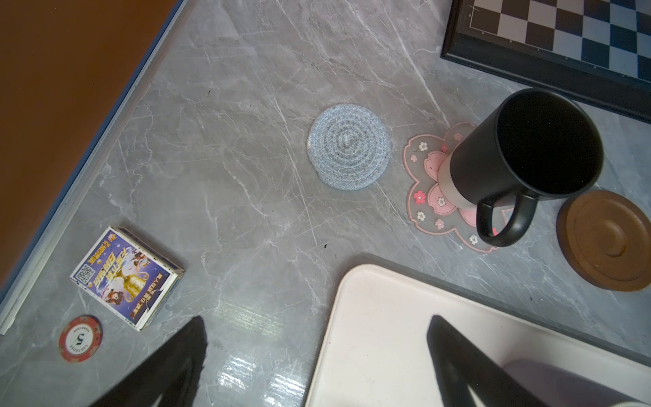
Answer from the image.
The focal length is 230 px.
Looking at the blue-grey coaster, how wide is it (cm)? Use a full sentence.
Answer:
A gripper closing on the blue-grey coaster needs an opening of about 10.6cm.
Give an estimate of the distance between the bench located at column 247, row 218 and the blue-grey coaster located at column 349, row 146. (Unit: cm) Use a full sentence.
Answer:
The distance from the bench to the blue-grey coaster is 14.9cm.
